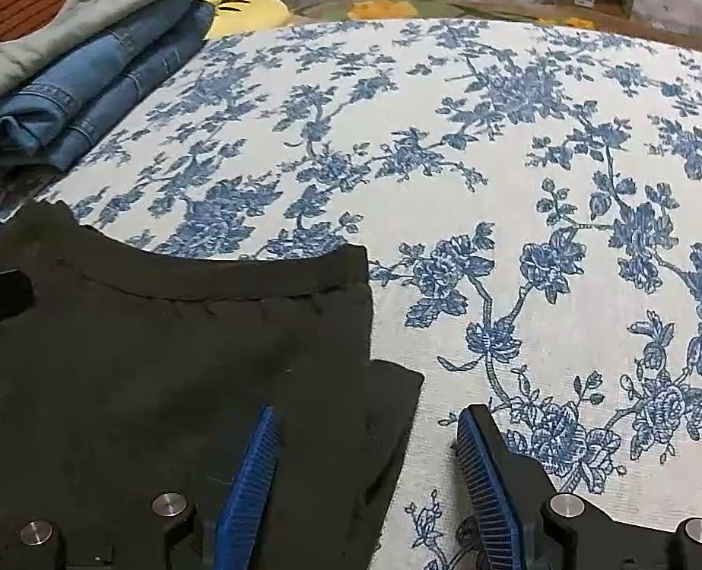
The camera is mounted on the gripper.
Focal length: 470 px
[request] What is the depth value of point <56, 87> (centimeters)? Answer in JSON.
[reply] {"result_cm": 28.5}
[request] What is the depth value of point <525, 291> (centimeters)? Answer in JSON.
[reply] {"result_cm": 16.7}
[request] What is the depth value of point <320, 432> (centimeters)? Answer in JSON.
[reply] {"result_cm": 12.9}
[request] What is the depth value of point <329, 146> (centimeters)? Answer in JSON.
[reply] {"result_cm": 26.0}
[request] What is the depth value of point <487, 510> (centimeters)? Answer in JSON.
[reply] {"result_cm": 8.5}
